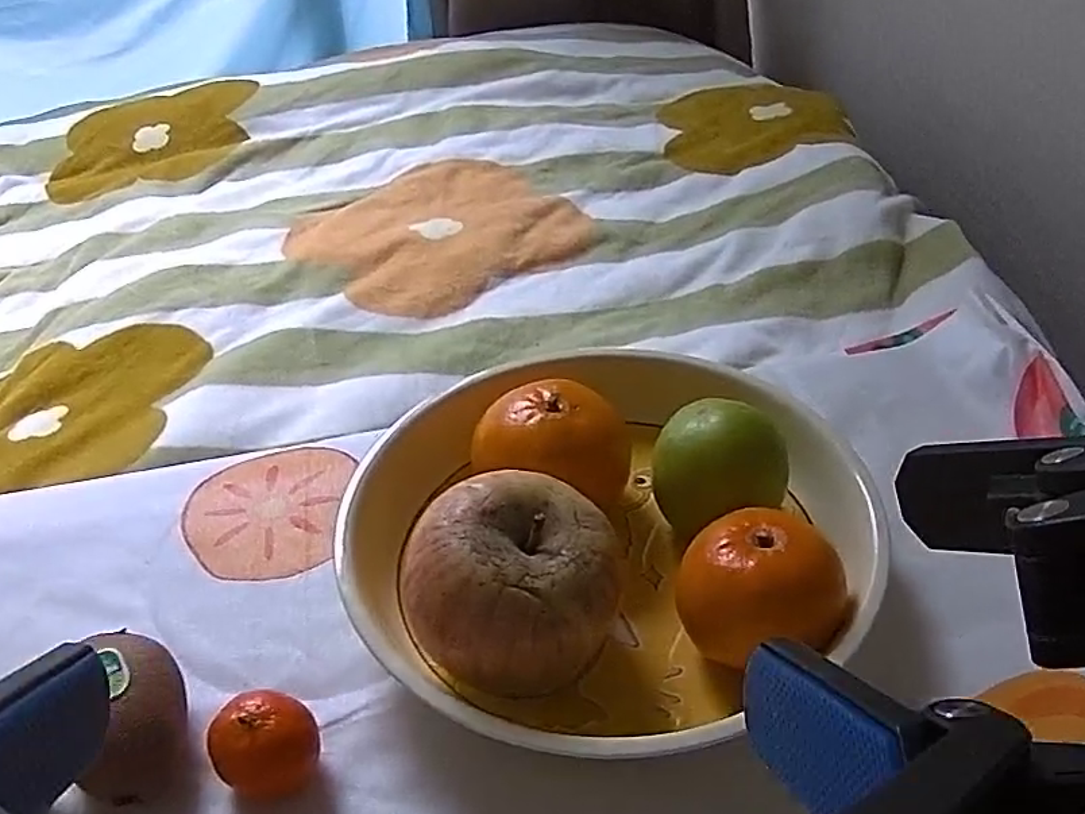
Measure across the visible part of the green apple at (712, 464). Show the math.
Real size ≈ 5.2 cm
Endpoints: (653, 491), (781, 433)
Size in pixels = √((781 − 653)² + (491 − 433)²) = 141 px
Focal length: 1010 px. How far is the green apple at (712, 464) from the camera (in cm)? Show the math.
Depth = focal length × real size / size in pixels = 1010 × 5.2 / 141 = 37.2 cm
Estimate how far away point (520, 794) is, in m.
0.308
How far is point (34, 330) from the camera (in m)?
0.919
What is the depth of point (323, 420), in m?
0.745
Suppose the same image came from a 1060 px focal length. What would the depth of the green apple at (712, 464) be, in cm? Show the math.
Depth = focal length × real size / size in pixels = 1060 × 5.2 / 141 = 39.1 cm
